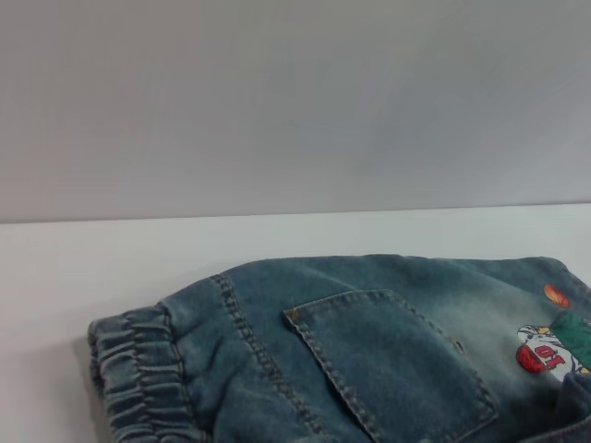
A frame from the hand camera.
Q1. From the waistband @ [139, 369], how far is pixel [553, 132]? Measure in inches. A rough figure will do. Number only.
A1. 20

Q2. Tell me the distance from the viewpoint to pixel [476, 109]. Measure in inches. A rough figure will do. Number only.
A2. 21

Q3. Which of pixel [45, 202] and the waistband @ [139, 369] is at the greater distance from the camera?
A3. pixel [45, 202]

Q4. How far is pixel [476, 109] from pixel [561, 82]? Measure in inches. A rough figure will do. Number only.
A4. 4

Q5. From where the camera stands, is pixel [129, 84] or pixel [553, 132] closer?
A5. pixel [129, 84]

